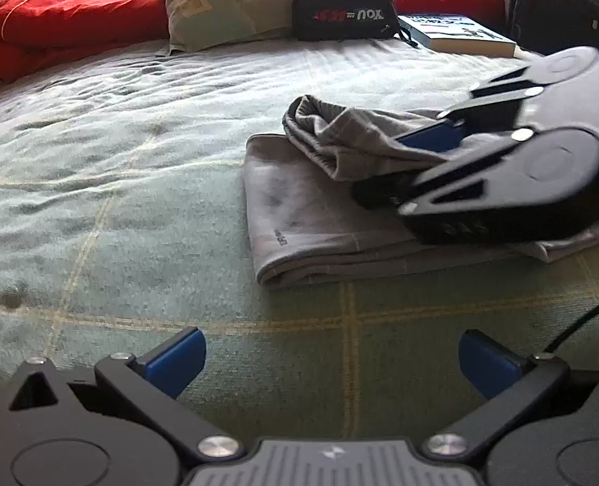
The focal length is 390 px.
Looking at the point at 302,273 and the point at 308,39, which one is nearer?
the point at 302,273

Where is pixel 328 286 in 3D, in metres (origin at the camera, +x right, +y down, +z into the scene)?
(0.015, 0.022, 0.201)

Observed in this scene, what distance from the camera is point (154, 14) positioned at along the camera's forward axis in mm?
710

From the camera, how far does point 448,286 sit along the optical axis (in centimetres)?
19.9

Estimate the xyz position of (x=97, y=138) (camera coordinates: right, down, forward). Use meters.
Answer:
(-0.207, -0.105, 0.350)

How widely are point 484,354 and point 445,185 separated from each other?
0.237 ft

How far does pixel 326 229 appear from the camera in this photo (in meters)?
0.22

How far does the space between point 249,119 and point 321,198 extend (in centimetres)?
16.4

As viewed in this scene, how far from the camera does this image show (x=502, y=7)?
2.571 feet

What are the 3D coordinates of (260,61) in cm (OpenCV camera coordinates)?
(-6.3, -27.1, 54.3)

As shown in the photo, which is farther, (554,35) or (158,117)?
(554,35)

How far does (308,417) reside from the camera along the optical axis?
0.527 ft

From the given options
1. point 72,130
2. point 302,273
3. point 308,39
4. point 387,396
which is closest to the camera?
point 387,396

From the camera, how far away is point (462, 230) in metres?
0.13

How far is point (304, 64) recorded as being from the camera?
527mm

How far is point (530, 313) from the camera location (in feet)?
0.61

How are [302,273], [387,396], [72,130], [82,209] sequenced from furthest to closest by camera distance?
[72,130], [82,209], [302,273], [387,396]

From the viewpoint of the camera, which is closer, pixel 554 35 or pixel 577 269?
pixel 577 269

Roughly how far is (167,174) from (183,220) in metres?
0.06

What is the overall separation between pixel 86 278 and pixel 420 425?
19.7 centimetres

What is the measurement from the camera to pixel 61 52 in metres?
0.70

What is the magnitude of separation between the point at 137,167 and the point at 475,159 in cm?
25.8

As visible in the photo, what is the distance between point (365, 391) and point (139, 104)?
0.40 meters
